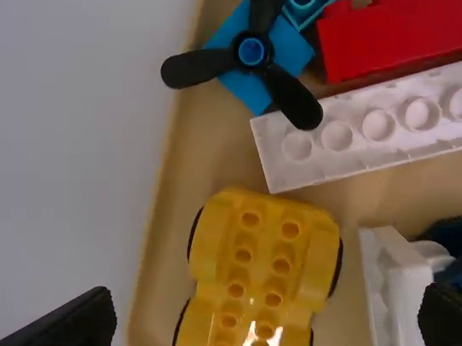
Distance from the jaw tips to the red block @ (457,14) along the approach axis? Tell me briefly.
4.2cm ahead.
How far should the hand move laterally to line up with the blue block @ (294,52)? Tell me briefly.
Should be 1.0cm right.
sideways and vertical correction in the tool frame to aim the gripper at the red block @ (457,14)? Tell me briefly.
Shift 5.7cm right and 7.5cm up.
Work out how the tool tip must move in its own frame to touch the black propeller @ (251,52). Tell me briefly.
Move 0.6cm left, 6.3cm up and 5.5cm forward.
